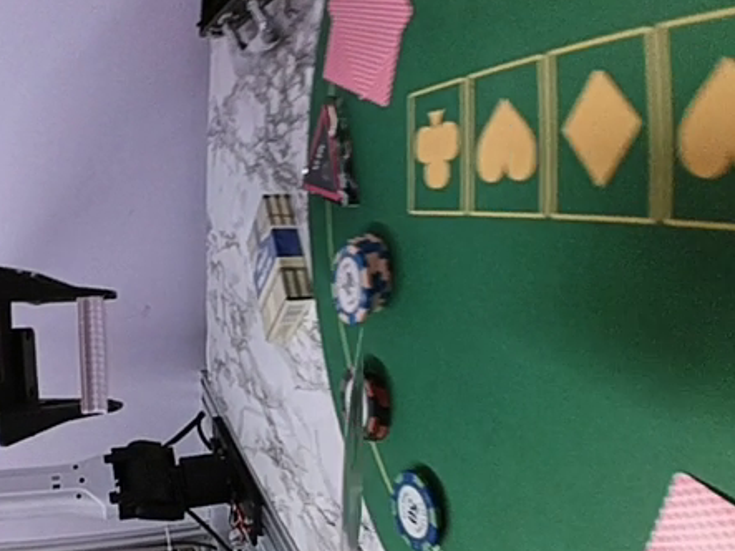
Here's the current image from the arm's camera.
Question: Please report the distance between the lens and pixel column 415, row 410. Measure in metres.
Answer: 0.262 metres

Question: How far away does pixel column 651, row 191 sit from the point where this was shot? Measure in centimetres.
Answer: 14.4 centimetres

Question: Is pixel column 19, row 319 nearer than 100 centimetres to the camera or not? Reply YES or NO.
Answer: YES

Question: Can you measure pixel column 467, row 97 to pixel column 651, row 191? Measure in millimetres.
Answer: 95 millimetres

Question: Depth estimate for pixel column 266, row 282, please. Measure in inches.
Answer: 16.1 inches

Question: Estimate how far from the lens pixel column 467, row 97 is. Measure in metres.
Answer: 0.217 metres

